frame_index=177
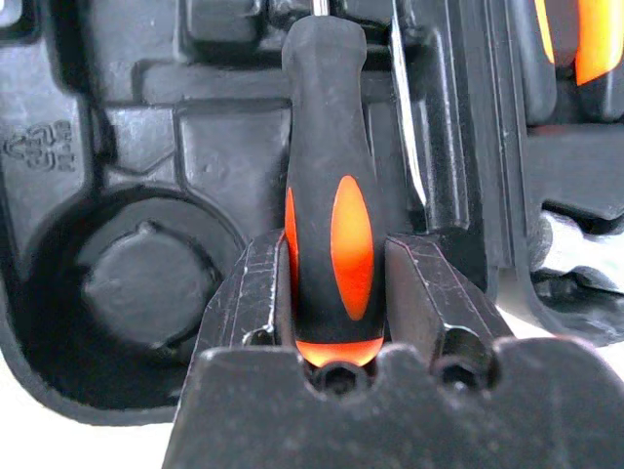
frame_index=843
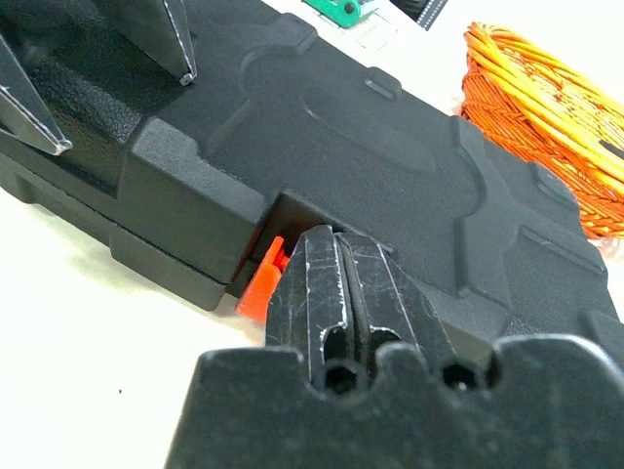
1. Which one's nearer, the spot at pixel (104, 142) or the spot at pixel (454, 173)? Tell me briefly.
The spot at pixel (104, 142) is closer.
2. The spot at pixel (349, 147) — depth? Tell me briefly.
13.8 cm, roughly.
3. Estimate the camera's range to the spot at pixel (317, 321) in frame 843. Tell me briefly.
About 6.1 cm from the camera.
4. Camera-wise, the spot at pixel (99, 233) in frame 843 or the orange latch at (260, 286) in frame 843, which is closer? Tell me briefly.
The orange latch at (260, 286) in frame 843 is closest.
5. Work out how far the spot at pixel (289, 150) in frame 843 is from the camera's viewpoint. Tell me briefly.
That's 12.5 cm.
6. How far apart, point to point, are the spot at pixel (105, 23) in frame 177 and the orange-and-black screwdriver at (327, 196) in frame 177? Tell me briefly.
Approximately 8.3 cm.
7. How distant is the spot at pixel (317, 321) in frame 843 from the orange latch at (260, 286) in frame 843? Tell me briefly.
approx 5.3 cm
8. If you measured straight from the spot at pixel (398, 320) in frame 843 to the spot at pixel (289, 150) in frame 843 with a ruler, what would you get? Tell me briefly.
Best guess: 7.8 cm.
